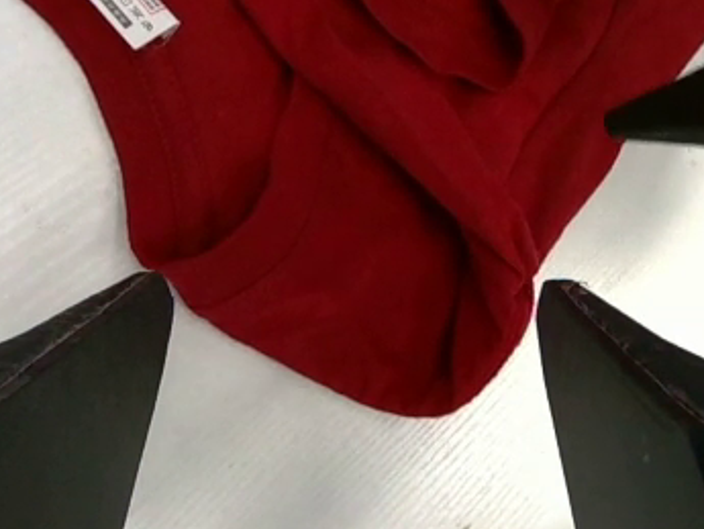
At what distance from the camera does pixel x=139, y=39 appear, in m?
0.217
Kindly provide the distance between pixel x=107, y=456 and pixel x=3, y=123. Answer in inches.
5.2
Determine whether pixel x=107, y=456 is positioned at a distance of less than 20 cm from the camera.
Yes.
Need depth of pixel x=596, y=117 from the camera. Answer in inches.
12.4
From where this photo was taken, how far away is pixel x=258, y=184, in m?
0.252
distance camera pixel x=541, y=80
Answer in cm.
30.2
